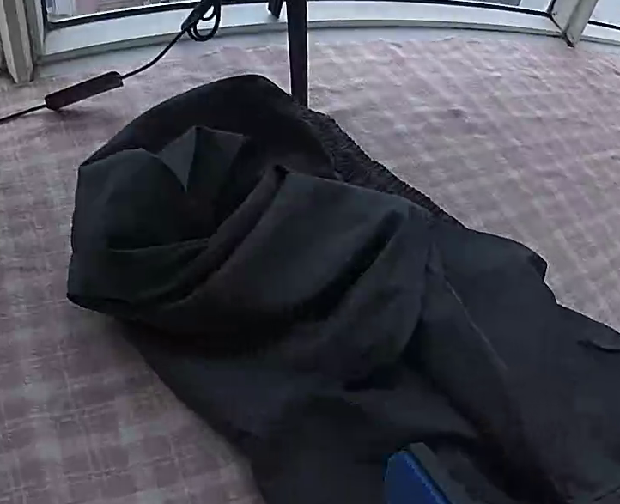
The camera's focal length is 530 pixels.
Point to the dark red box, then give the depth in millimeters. No dark red box in view.
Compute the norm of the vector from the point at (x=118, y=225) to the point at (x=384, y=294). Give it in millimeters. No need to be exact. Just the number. 151
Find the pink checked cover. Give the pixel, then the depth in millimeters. (x=4, y=397), 266 mm
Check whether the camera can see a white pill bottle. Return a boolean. False
